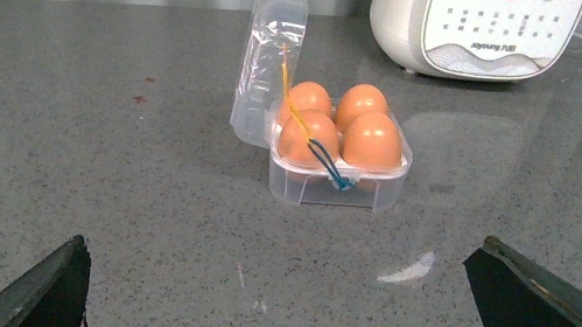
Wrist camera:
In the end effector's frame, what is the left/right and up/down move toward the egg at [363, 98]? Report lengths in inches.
3.4 in to the right / 2.7 in down

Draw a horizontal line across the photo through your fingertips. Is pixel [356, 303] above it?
No

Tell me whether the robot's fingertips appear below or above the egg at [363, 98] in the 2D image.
Below

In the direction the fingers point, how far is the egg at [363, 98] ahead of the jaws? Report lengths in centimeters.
Around 24.9 cm

